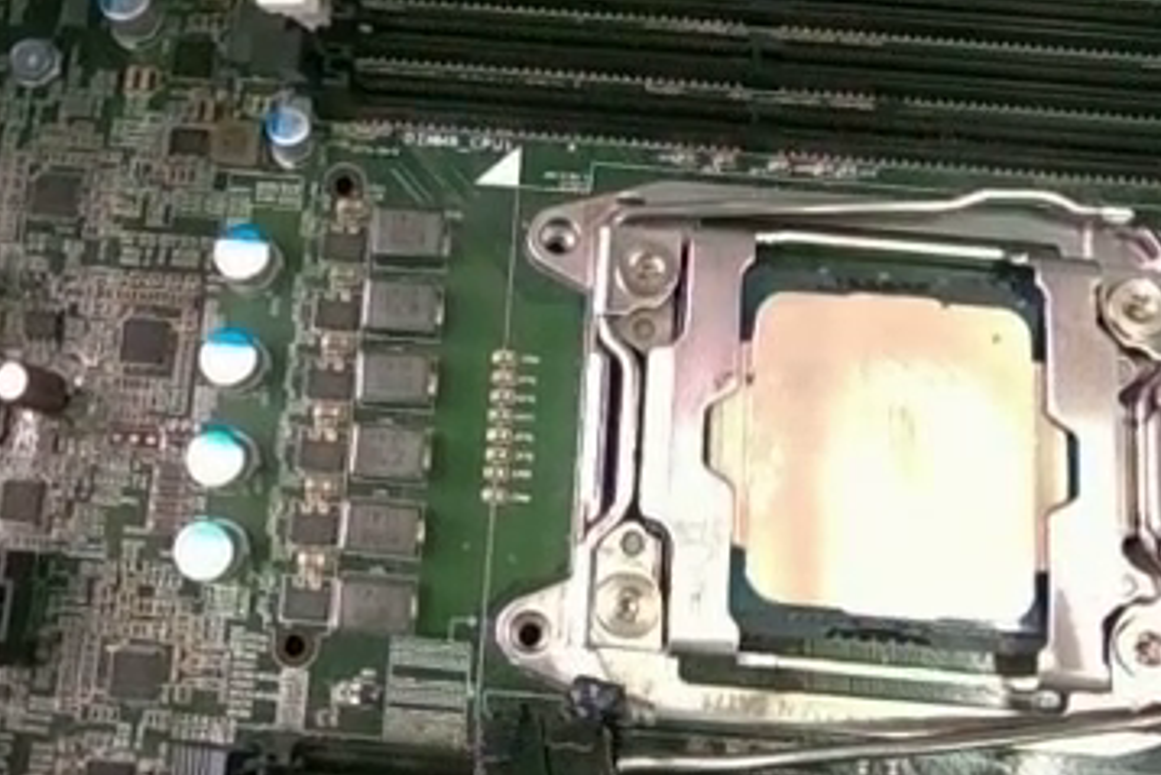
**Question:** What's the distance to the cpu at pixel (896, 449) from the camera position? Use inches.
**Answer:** Maybe 6.9 in.

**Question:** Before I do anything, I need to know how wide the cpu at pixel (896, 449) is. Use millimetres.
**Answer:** 45 mm wide.

